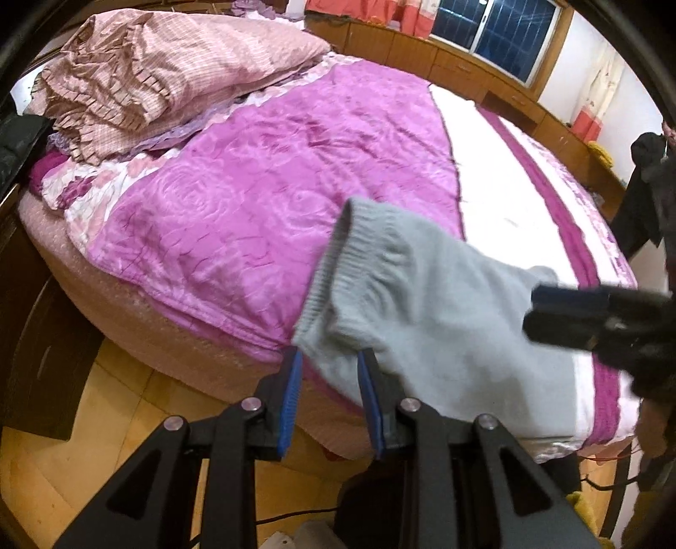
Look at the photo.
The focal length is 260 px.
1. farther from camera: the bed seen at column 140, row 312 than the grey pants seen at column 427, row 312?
Yep.
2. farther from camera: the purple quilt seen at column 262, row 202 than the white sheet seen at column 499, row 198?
Nope.
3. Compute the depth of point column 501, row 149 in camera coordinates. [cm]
The distance from the camera to point column 501, row 149 is 57.5 centimeters.
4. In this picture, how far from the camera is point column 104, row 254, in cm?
Along the camera's viewing axis, point column 104, row 254 is 17.7 centimeters out.
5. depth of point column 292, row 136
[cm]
The z-distance from the camera to point column 292, row 136 is 33.4 centimeters.
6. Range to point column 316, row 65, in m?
Point column 316, row 65 lies at roughly 0.659 meters from the camera.
